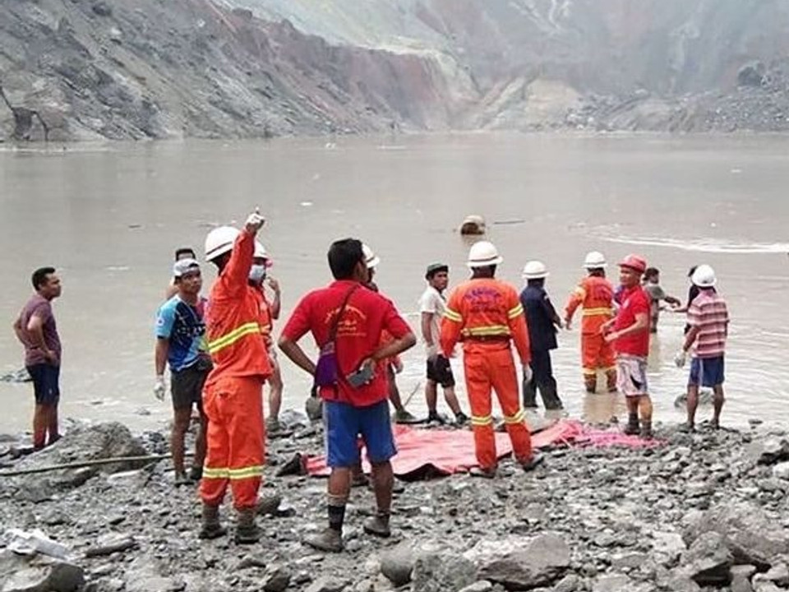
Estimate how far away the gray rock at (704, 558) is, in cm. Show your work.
Opposite edges: (680, 560), (734, 560)
Actual span ~ 24.8 cm
Apparent span = 734 - 680 = 54 px
Focal length ~ 1200 px
Distance from the camera = focal length * actual span / apparent span = 1200 * 24.8 / 54 = 551.1 cm
